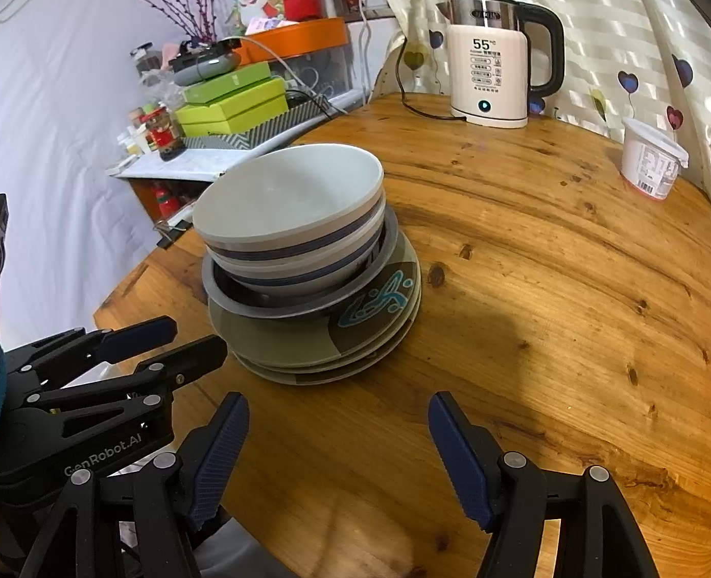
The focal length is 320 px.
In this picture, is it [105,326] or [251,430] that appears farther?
[105,326]

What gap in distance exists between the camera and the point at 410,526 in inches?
5.02

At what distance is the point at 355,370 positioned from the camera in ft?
0.59

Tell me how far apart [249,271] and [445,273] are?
0.502ft

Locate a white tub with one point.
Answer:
[652,158]

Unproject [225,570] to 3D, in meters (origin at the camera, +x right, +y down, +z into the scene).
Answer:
(-0.110, 0.242, 0.172)

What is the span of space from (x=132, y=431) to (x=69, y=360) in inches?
3.59

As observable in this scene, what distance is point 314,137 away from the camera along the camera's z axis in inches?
18.98

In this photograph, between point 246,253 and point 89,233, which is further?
point 89,233

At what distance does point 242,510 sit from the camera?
0.14 metres

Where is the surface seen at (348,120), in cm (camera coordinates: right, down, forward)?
(-1.0, -31.3, 52.4)

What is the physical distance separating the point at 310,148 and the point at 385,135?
28.9 centimetres

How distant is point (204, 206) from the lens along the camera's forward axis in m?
0.17

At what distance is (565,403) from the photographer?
155 millimetres

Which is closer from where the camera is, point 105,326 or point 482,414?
point 482,414

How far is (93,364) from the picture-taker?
0.438 feet

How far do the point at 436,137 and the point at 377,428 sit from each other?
41.2 centimetres

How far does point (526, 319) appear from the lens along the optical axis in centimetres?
20.1
